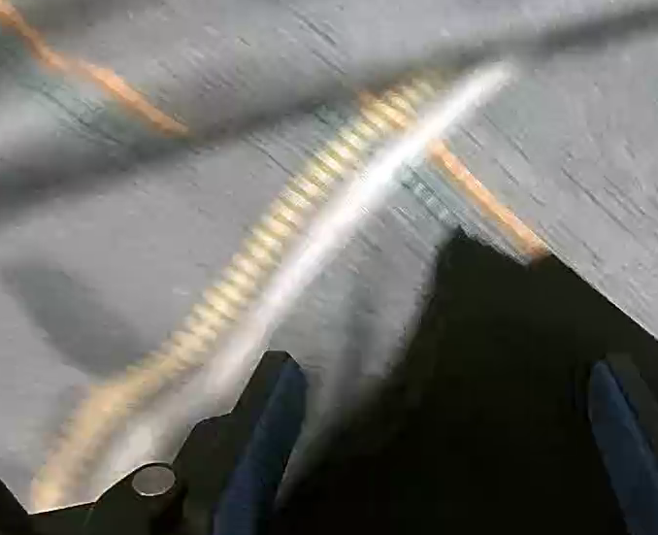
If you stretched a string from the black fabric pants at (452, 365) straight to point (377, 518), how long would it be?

around 1.6 inches

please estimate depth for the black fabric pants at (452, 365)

around 5.3 inches

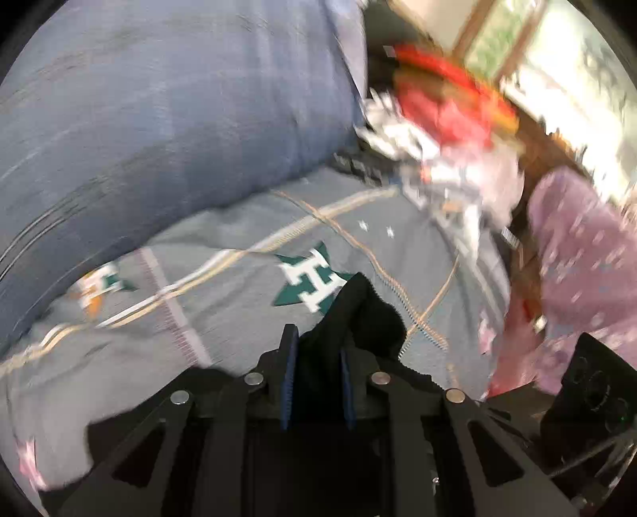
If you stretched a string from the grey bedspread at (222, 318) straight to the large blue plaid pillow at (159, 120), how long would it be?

around 8.9 inches

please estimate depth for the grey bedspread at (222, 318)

around 8.5 inches

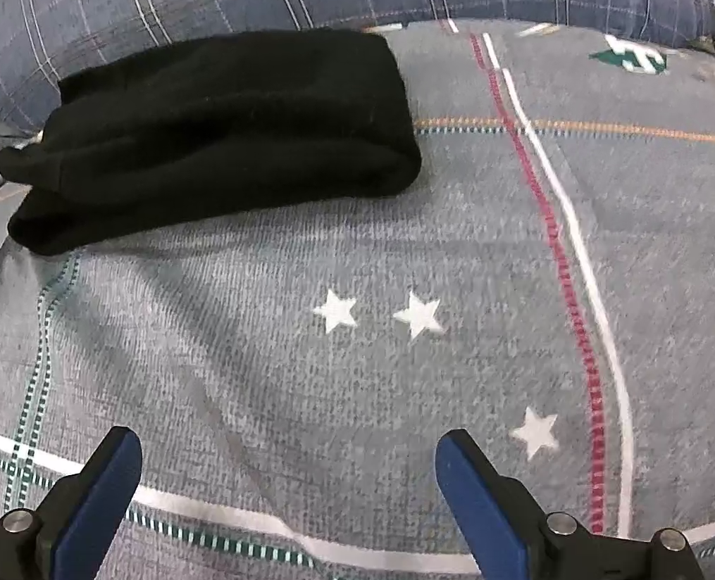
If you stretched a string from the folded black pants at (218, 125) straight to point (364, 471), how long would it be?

around 5.7 inches

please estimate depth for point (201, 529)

around 4.7 inches

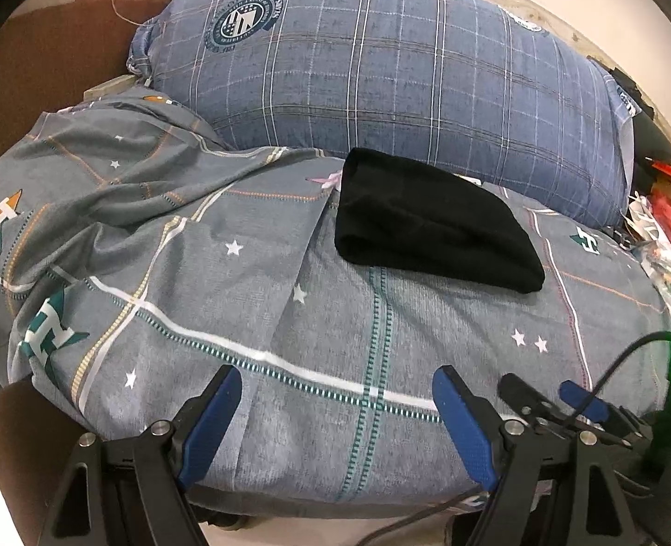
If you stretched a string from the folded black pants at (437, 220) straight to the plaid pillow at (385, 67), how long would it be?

around 15.3 inches

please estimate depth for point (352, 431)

around 6.7 inches

